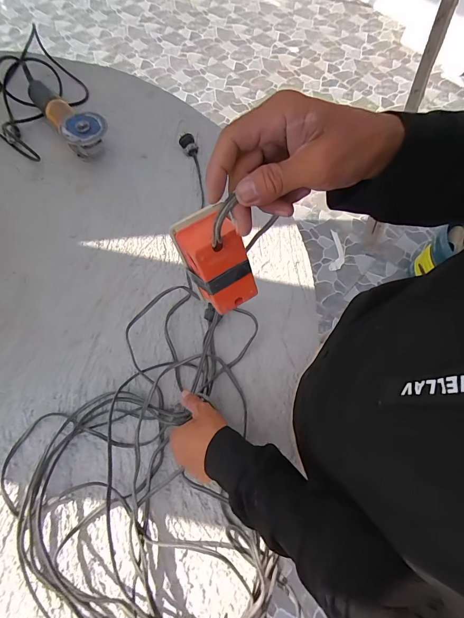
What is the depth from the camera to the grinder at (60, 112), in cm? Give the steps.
Edges: (23, 64), (97, 152)
Physical size across the line of sight: about 26.7 cm
Size in pixels = sqrt((97 - 23)^2 + (152 - 64)^2) = 115 px
Focal length: about 330 px
Depth = focal length * physical size / size in pixels = 330 * 26.7 / 115 = 76.6 cm
